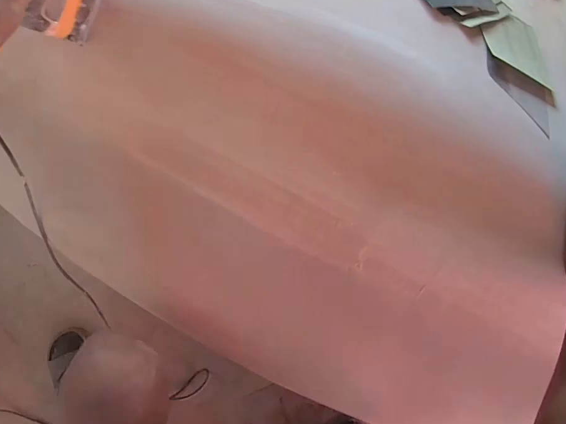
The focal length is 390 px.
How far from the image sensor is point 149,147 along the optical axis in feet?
1.462

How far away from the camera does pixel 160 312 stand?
519 millimetres

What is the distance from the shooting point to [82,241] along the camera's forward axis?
1.652 ft

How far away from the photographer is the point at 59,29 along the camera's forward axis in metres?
0.348

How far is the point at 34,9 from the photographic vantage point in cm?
30.3

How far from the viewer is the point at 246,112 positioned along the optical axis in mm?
406

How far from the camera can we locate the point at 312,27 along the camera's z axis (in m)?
0.359

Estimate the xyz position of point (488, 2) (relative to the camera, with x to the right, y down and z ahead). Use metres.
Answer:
(0.312, -0.261, 0.422)

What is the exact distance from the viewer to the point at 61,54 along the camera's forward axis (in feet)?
1.384

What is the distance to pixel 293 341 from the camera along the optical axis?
1.638ft
